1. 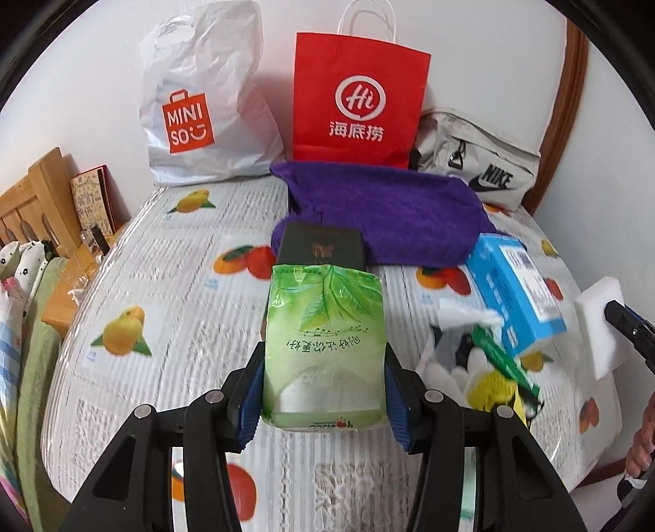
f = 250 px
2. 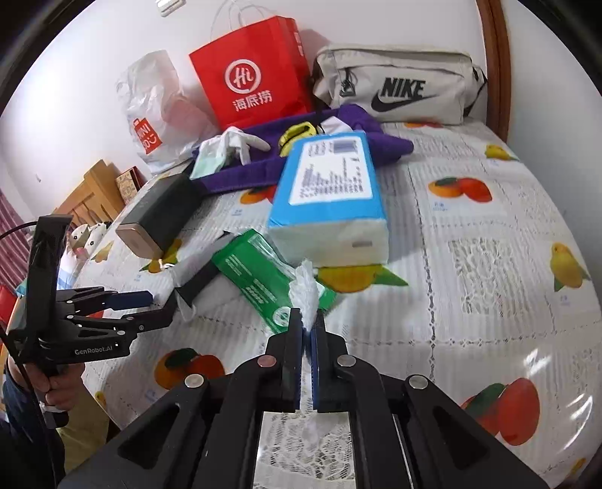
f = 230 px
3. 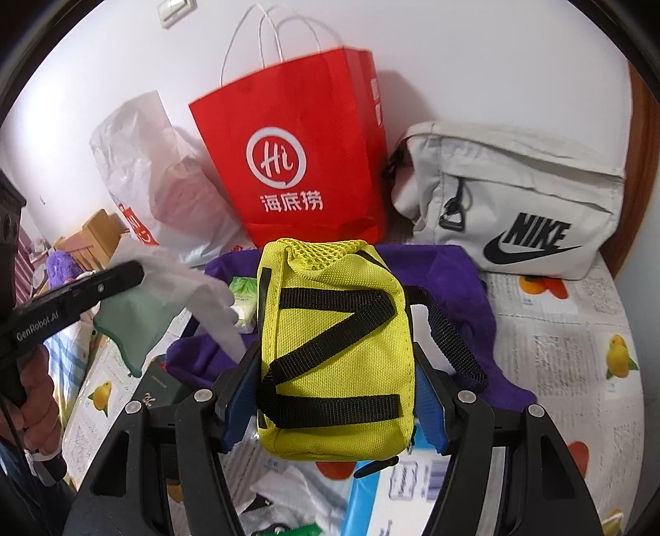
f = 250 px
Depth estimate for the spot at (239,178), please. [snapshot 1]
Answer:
16.1 in.
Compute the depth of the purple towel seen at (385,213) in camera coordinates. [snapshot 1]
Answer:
14.5 in.
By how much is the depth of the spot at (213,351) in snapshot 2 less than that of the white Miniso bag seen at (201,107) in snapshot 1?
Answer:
3.6 in.
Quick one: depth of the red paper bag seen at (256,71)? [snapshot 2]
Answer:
14.3 in.
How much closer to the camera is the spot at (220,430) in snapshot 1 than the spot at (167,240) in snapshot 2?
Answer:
8.5 in.
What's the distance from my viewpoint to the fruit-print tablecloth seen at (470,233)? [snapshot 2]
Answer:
7.1 in.
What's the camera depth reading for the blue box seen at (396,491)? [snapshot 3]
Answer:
4.7 in.
